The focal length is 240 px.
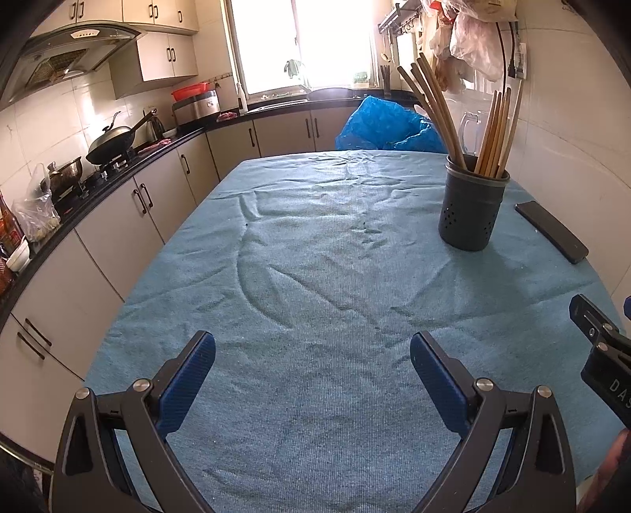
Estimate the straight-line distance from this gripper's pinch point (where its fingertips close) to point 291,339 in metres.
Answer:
0.078

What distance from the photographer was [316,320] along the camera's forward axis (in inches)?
8.37

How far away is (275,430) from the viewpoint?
14.0 cm

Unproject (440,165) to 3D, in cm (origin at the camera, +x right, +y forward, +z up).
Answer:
(29.2, 46.8, 22.6)

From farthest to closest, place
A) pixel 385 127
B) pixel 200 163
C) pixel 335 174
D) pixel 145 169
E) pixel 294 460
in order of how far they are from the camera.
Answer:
pixel 200 163 > pixel 145 169 > pixel 385 127 > pixel 335 174 > pixel 294 460

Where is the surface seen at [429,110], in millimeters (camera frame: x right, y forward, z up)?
(127, 203, 168)

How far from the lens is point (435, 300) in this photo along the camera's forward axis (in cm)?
21.1

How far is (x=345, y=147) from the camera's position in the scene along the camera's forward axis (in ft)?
2.389

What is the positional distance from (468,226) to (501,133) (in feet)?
0.451

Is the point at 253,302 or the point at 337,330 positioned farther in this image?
the point at 253,302

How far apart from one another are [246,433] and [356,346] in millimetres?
111

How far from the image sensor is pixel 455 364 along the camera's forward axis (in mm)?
77

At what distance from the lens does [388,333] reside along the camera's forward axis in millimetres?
193

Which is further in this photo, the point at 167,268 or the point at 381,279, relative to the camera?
the point at 167,268

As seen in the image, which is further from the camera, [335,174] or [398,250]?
[335,174]

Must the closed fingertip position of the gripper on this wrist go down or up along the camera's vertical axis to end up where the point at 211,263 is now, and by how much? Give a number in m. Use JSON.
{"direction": "up", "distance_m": 0.036}

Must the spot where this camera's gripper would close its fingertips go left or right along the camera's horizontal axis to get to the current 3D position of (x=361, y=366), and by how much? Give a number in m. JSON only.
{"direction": "right", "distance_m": 0.038}

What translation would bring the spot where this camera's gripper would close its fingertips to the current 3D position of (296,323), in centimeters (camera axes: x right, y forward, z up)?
(-1.4, 8.2, -1.8)

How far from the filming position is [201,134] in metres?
1.323

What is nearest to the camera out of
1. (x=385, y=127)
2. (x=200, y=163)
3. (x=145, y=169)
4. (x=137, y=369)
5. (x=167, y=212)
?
(x=137, y=369)

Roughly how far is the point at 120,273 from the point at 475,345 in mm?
1105

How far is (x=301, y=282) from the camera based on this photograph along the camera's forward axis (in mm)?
250

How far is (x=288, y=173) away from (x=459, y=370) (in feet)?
1.607

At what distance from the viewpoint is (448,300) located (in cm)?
20.8

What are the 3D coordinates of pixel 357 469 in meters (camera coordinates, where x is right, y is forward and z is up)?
(0.028, 0.113, -0.132)

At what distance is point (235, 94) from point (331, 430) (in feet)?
7.319

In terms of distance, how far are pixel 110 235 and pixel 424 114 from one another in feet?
5.127
